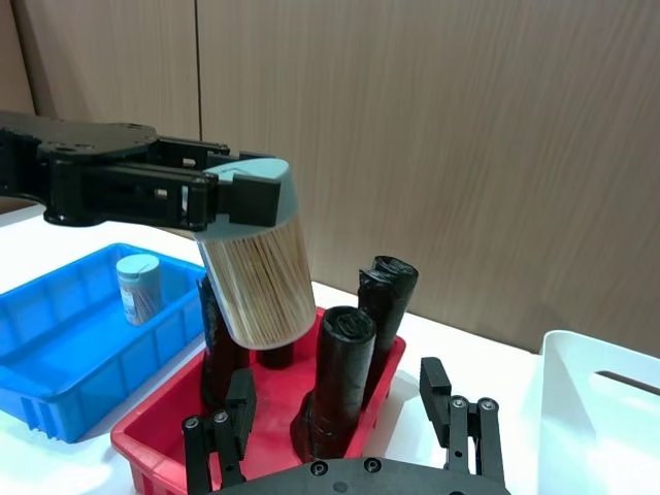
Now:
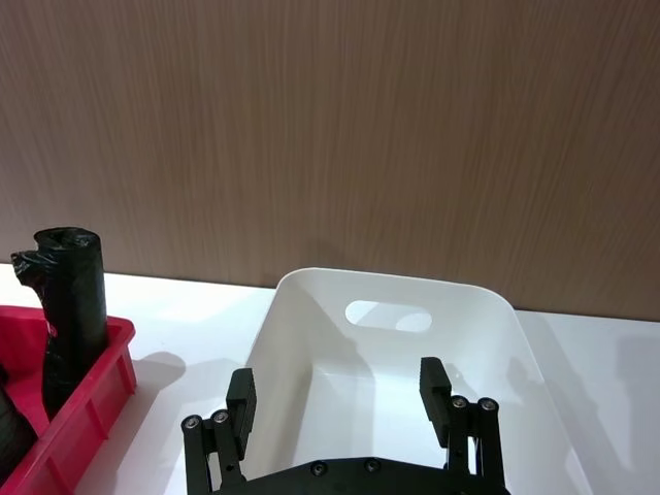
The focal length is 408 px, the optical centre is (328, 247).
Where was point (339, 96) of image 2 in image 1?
[609, 188]
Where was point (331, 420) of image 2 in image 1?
[563, 473]
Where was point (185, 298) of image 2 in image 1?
[408, 329]
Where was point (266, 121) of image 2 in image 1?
[530, 198]
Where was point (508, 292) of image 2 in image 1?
out of view
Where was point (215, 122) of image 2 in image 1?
[483, 191]
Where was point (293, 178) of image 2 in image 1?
[539, 249]
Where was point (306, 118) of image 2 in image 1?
[570, 201]
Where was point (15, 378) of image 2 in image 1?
[296, 360]
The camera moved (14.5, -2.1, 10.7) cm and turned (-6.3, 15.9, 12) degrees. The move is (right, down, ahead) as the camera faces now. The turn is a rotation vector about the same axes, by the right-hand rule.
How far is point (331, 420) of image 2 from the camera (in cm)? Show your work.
Same point in image 1: (563, 473)
Lens distortion: small
Corrected for the turn = (563, 473) rotated by (6.3, -15.9, -12) degrees = (454, 362)
Disparity in x = 454 - 331 = 123 px
Pixels from centre = 454 - 328 = 126 px
Depth = (focal length × move right - pixels from centre × move ahead) / disparity = (408 × 14.5 - 126 × 10.7) / 123 = (5916 - 1348.2) / 123 = 4567.8 / 123 = 37.1 cm
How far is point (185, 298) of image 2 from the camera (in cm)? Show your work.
Same point in image 1: (408, 329)
Lens distortion: small
Corrected for the turn = (408, 329) rotated by (6.3, -15.9, -12) degrees = (304, 276)
Disparity in x = 304 - 185 = 119 px
Pixels from centre = 304 - 328 = -24 px
Depth = (focal length × move right - pixels from centre × move ahead) / disparity = (408 × 14.5 - (-24) × 10.7) / 119 = (5916 - (-256.8)) / 119 = 6172.8 / 119 = 51.9 cm
